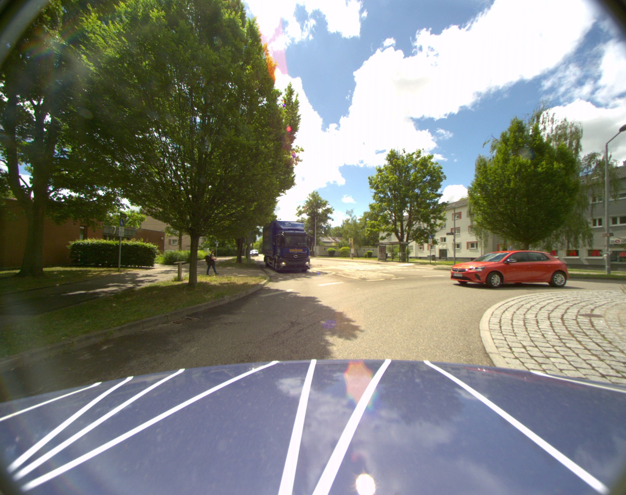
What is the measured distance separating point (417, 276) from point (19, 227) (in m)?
23.7

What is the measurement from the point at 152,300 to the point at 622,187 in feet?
112

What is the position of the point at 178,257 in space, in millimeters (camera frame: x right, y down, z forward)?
(-12098, 689, 19643)

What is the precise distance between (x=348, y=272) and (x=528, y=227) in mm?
12138

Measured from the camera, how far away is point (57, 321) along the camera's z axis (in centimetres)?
489

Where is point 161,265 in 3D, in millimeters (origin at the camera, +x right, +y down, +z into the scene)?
(-13392, 1324, 19303)

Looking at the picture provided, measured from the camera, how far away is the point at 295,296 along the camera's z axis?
26.7 ft

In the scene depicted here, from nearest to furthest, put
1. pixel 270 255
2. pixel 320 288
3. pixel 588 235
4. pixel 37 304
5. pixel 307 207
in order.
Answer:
pixel 37 304 < pixel 320 288 < pixel 270 255 < pixel 588 235 < pixel 307 207

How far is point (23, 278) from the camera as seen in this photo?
9.02m

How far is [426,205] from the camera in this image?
26.8 m

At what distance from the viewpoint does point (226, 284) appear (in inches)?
410

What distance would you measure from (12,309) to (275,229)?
13.1 meters

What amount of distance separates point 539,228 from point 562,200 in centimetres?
193

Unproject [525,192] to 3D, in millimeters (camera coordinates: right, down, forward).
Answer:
(12913, -3517, 13422)

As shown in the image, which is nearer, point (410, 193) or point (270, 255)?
point (270, 255)

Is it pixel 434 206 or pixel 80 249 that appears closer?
pixel 80 249

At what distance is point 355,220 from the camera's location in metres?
53.4

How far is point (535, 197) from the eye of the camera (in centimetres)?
1359

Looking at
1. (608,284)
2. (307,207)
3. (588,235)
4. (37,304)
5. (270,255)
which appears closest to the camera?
(37,304)

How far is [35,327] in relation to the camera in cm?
449

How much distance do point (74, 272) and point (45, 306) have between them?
886cm

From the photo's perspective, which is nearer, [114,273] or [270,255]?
[114,273]

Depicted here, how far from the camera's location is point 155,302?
21.6ft
